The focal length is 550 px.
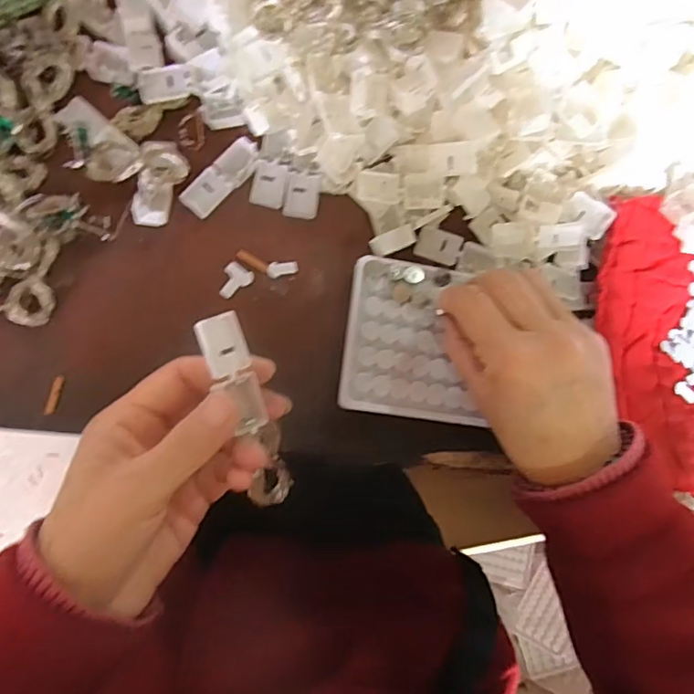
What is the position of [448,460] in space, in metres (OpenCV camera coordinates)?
(0.065, 0.073, 0.352)

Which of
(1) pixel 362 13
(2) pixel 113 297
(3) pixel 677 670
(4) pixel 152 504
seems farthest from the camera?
(2) pixel 113 297

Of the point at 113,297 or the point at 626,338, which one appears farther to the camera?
the point at 626,338

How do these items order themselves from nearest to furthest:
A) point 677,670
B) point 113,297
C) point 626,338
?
point 677,670, point 113,297, point 626,338

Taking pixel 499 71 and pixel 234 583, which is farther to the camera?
pixel 234 583

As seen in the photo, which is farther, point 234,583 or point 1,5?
point 234,583

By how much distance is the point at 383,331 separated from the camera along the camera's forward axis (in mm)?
339

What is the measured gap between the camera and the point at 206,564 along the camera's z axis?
39.8 centimetres

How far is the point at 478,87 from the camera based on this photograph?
1.018 ft

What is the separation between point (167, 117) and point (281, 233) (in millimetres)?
101

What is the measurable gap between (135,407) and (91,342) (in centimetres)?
9.8

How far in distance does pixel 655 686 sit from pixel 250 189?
34.9 cm

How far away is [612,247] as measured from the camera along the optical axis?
1.151 feet

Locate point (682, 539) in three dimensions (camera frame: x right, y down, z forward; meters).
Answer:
(0.158, 0.091, 0.260)

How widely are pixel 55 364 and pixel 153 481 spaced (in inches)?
5.23

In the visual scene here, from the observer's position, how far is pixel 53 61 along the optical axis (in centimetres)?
33.0

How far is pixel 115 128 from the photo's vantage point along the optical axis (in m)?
0.33

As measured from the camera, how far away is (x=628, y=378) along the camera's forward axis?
36.9 cm

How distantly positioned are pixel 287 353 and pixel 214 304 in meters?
0.06

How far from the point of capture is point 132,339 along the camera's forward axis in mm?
334

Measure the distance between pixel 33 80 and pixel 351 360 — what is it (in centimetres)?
25.0

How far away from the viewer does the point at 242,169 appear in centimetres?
34.9

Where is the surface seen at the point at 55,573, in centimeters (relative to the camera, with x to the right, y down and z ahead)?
(-11.6, 9.0, 21.9)
